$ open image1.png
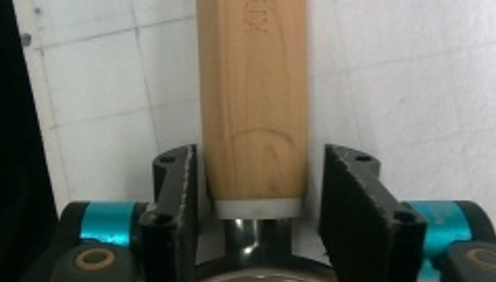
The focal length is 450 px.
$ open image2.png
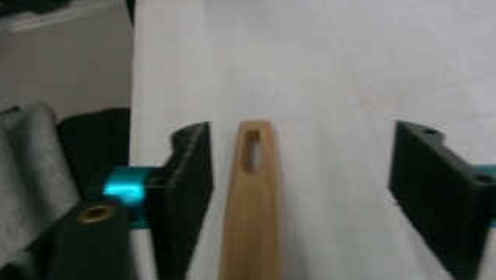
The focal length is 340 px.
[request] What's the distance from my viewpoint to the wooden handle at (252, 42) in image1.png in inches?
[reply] 3.5 in
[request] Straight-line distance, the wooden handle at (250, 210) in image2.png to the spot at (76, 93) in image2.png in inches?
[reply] 41.6 in
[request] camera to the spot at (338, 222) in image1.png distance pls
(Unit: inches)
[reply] 3.4 in
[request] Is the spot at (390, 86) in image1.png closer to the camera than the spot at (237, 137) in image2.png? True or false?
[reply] true
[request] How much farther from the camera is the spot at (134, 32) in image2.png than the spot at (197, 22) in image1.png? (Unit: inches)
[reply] 4.5 in
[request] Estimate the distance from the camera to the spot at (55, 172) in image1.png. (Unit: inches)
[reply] 4.3 in
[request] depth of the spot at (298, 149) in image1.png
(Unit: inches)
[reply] 3.6 in
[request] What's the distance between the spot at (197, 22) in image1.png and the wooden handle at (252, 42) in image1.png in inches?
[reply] 0.9 in
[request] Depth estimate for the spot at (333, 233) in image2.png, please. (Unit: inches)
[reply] 5.5 in
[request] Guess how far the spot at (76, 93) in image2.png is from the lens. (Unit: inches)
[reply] 41.1 in
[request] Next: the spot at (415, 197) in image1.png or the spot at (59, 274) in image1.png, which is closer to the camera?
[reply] the spot at (59, 274) in image1.png
